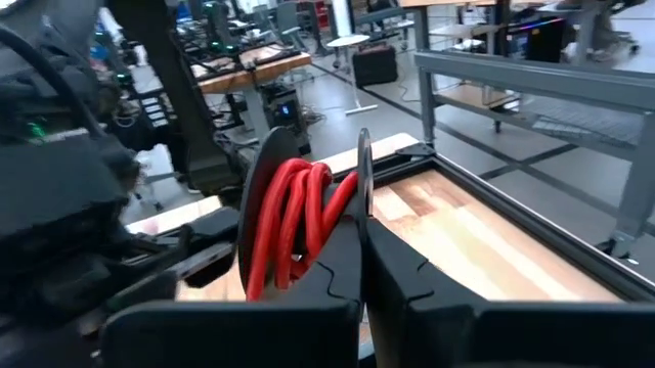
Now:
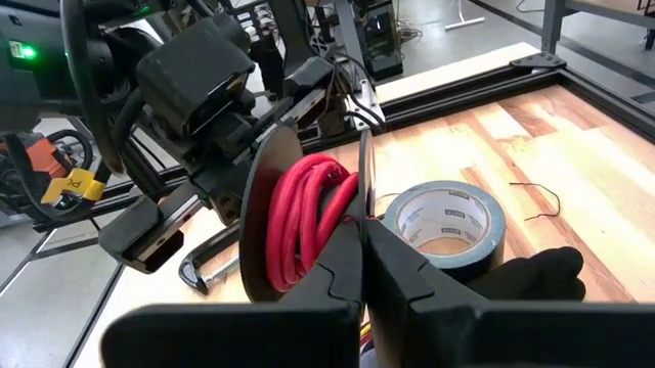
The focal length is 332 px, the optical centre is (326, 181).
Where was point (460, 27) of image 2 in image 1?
[357, 112]
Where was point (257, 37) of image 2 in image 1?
[164, 120]
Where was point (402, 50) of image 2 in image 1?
[309, 132]
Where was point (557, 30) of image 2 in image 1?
[432, 117]
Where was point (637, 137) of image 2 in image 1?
[492, 213]
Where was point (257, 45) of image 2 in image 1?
[164, 129]
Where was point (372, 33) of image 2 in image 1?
[280, 117]
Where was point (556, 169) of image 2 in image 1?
[439, 244]
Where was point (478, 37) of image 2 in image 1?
[373, 121]
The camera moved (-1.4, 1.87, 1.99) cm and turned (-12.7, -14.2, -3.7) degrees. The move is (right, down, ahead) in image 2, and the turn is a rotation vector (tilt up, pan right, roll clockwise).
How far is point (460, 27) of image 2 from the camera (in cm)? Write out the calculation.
In image 1: (357, 112)
Lens distortion: small
Corrected for the turn = (357, 112) rotated by (12.7, 14.2, 3.7) degrees = (458, 28)
Disparity in x = 458 - 460 = -2 px, too small to triangulate
Depth ≈ 288.8 cm
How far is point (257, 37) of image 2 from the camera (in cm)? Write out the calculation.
In image 1: (164, 120)
Lens distortion: small
Corrected for the turn = (164, 120) rotated by (12.7, 14.2, 3.7) degrees = (256, 40)
Disparity in y = 40 - 37 = 3 px, too small to triangulate
Depth ≈ 207.7 cm
